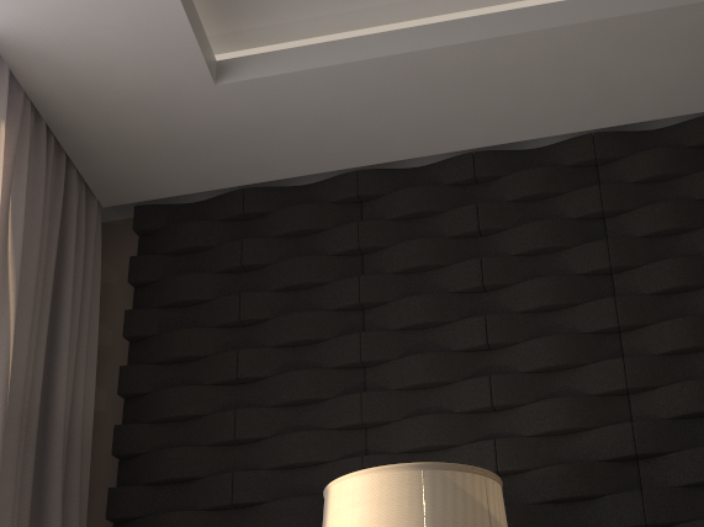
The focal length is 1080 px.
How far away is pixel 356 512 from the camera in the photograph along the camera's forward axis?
8.02ft

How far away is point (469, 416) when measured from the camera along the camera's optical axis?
3207 millimetres

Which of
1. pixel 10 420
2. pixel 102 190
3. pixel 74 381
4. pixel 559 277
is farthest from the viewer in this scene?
pixel 102 190

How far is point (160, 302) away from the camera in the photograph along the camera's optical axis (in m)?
3.69

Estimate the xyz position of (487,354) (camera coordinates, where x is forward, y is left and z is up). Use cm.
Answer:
(330, -41, -28)

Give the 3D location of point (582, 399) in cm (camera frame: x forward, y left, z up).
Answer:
(310, -67, -40)

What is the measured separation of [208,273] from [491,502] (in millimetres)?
1531

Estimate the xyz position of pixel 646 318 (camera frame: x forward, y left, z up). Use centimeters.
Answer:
(316, -88, -16)

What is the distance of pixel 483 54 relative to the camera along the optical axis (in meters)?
3.15

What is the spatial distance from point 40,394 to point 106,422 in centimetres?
45

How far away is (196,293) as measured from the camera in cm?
366

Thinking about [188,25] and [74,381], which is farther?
[74,381]

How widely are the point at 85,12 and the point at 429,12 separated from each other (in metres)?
0.97

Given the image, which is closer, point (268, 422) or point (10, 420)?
point (10, 420)

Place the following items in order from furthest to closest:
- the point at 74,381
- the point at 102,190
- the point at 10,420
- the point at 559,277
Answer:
the point at 102,190 → the point at 74,381 → the point at 559,277 → the point at 10,420

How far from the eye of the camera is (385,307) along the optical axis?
11.3 ft

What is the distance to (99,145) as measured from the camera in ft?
11.7

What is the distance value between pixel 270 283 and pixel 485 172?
790 mm

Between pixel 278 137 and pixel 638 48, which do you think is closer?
pixel 638 48

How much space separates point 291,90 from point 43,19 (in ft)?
2.31

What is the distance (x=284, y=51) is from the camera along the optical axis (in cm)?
328

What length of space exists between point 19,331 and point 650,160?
194cm

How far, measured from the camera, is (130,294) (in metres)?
3.83
